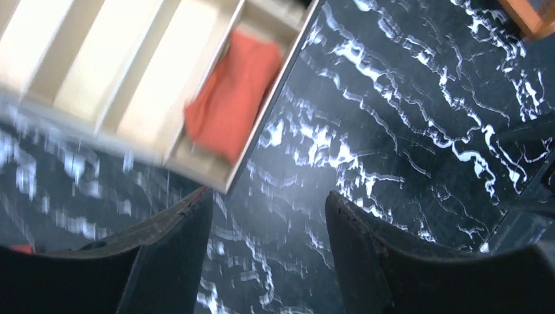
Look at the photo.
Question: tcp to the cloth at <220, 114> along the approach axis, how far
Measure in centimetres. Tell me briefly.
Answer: Around 10.1 cm to go.

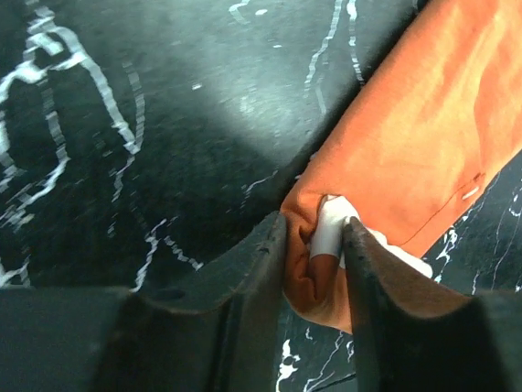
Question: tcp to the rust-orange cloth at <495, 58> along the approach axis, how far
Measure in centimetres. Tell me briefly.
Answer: Around 6.3 cm to go.

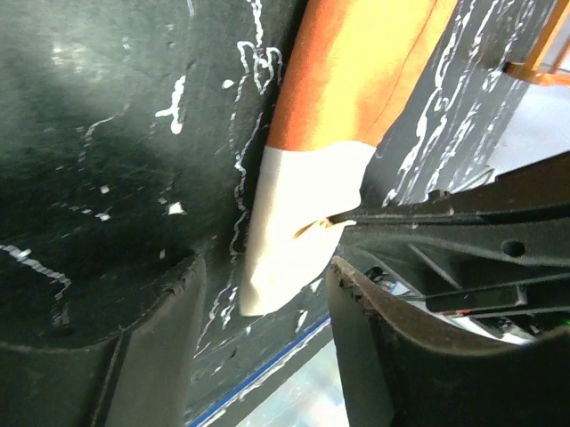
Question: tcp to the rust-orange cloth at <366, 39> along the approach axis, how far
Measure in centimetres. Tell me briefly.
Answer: Around 4.9 cm to go.

